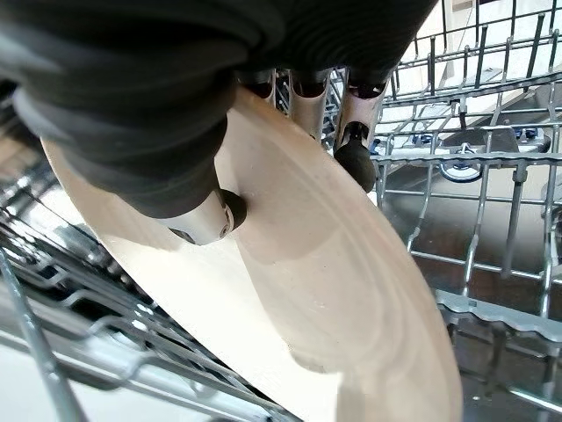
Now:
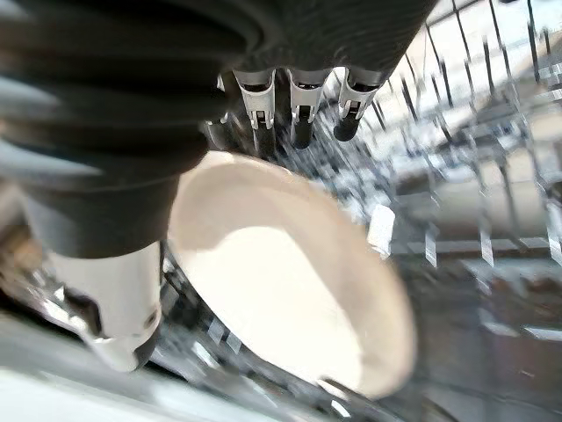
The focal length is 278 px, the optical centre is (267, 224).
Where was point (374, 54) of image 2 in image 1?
on the gripper
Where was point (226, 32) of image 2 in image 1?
on the gripper
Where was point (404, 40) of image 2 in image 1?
on the gripper
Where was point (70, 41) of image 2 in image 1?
on the gripper
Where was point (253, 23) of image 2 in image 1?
on the gripper
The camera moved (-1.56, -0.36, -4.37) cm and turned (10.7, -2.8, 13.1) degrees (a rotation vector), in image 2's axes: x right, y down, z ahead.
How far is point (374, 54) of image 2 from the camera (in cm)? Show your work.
Match in image 1: it moves with the camera, so can't triangulate
Estimated depth ≈ 7.7 cm
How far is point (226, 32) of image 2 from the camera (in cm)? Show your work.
Match in image 1: it moves with the camera, so can't triangulate
Estimated depth ≈ 5.5 cm
